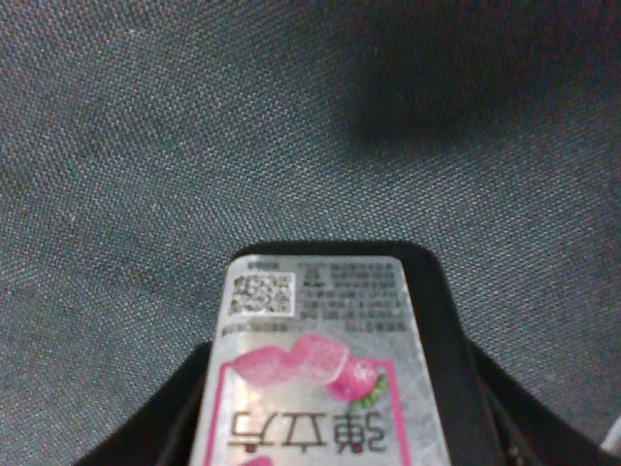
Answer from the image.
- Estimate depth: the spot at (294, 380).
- Roughly 8.1 centimetres from the viewpoint.
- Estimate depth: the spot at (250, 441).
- Roughly 7.4 centimetres from the viewpoint.
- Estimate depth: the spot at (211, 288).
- Roughly 20.9 centimetres from the viewpoint.
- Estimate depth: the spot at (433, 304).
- Roughly 10.0 centimetres from the viewpoint.
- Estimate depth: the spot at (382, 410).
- Roughly 7.8 centimetres from the viewpoint.
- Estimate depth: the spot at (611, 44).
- Roughly 19.1 centimetres from the viewpoint.
